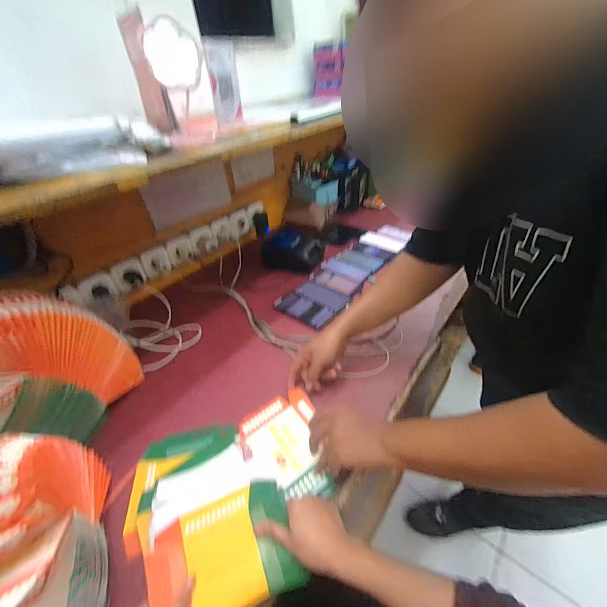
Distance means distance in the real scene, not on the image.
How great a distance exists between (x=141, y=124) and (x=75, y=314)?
14.42 inches

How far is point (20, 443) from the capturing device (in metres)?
0.344

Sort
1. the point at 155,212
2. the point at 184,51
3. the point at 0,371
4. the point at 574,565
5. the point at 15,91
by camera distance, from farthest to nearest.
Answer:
the point at 574,565 > the point at 155,212 > the point at 15,91 > the point at 184,51 > the point at 0,371

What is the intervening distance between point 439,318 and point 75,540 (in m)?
0.766

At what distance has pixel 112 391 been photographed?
1.889 feet

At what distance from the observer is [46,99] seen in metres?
0.643

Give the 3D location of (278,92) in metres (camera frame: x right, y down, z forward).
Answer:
(-0.103, -0.851, 1.157)

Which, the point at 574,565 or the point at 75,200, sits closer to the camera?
the point at 75,200

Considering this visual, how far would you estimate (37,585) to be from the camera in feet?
0.862

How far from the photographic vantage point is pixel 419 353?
2.093 feet

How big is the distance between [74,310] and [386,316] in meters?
0.591

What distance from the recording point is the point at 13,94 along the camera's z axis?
0.606 m

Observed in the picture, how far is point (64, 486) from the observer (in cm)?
36.4

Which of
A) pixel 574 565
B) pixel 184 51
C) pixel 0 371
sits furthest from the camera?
pixel 574 565

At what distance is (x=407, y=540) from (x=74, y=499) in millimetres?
1129

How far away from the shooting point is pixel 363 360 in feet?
2.082

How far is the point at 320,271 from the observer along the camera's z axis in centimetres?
94.7

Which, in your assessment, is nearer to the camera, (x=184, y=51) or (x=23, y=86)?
(x=184, y=51)

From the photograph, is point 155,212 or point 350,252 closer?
point 155,212

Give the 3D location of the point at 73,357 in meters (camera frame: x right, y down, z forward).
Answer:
(-0.394, 0.092, 0.492)

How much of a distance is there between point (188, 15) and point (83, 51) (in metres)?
0.318

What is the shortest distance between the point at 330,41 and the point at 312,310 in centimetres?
101.9

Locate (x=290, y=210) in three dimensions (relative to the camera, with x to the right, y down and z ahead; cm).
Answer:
(-6.0, -41.4, 128.2)
